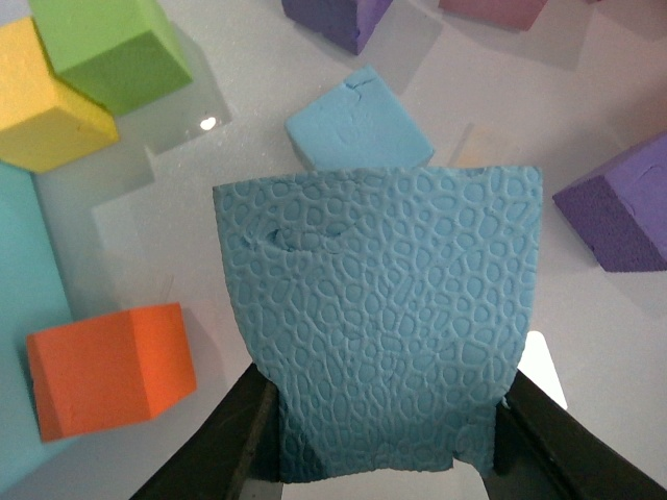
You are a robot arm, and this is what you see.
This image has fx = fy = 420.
What's the range from the camera to the spot at (x=562, y=190), in centimeters? A rough figure will do.

The camera is 26 cm from the spot at (x=562, y=190).

the camera and the spot at (x=95, y=154) less than 10 cm apart?

no

I need to know which of the spot at (x=495, y=251) and the spot at (x=544, y=284) is farther from the camera.

It's the spot at (x=544, y=284).

Range to the spot at (x=362, y=116), in centimeters? A rough figure will do.

Approximately 21 cm.

How far is the spot at (x=269, y=92) from me, looking through this camera, in centimeters? A rough figure will do.

It's 28 cm away.

How far off is the spot at (x=482, y=330) from whoever took this picture, in centimeters? A rough figure will do.

Around 8 cm.

The spot at (x=482, y=330) from the spot at (x=562, y=190), distance, in centimeters? A rough figure will do.

Estimated: 23 cm.

For the log: distance between the spot at (x=544, y=284) and the spot at (x=269, y=92), in centimeters? A rough figure will do.

Looks like 22 cm.

